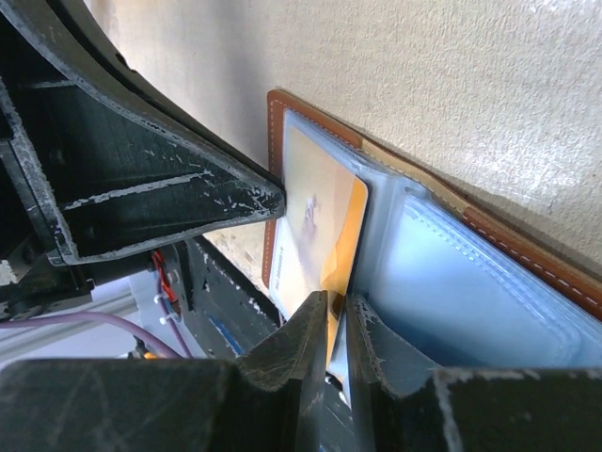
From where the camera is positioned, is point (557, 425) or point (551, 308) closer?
point (557, 425)

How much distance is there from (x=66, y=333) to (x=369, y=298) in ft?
2.371

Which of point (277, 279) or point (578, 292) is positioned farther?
point (277, 279)

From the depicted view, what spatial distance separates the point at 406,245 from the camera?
117 millimetres

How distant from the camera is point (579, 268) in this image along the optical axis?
0.084 metres

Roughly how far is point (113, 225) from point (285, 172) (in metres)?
0.070

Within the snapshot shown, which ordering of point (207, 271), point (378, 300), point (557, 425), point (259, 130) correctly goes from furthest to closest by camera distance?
1. point (207, 271)
2. point (259, 130)
3. point (378, 300)
4. point (557, 425)

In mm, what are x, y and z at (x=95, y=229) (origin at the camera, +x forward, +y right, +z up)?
(165, -79, -1)

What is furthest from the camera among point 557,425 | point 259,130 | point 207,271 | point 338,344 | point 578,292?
point 207,271

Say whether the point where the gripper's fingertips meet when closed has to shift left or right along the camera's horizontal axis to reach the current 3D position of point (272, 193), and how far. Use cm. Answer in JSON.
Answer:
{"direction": "left", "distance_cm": 2.4}

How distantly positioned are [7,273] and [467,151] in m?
0.147

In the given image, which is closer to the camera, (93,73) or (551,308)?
(551,308)

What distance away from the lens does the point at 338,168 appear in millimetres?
133

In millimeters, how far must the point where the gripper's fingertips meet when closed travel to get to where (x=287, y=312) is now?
59

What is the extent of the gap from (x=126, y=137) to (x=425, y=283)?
0.374 ft

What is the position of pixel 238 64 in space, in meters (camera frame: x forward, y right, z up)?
(0.188, -0.028, 0.073)

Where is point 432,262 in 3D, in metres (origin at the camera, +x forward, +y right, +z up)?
(0.110, 0.036, -0.010)

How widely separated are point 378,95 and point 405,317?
68 millimetres

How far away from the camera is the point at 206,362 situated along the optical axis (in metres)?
0.035

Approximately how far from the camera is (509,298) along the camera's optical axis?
0.301 ft

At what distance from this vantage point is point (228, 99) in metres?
0.208

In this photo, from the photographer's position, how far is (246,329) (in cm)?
28.5

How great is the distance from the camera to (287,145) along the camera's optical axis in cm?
16.4

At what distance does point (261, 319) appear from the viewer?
0.839ft

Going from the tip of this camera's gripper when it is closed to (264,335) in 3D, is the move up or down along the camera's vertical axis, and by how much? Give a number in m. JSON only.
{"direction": "down", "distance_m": 0.040}

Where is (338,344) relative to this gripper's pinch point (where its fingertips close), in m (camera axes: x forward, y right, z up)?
(0.011, 0.002, -0.018)

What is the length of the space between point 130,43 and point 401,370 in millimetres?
333
